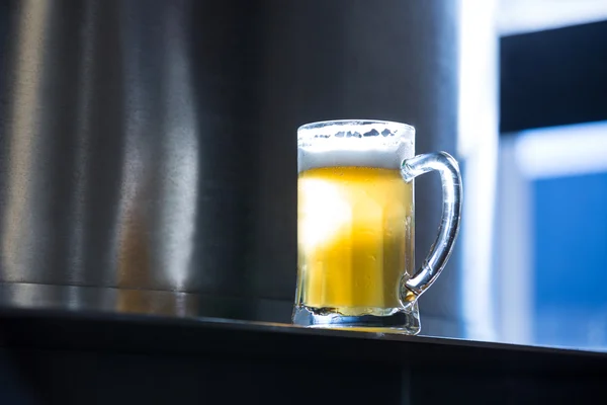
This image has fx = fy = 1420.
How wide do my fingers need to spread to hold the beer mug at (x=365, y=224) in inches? 4.6
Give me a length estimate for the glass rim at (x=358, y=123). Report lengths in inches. 3.4
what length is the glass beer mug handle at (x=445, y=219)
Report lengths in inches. 4.4
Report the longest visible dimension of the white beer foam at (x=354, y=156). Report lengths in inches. 3.4
